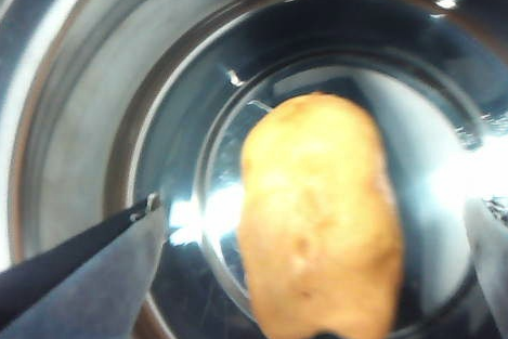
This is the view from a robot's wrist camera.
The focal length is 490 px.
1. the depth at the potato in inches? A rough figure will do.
4
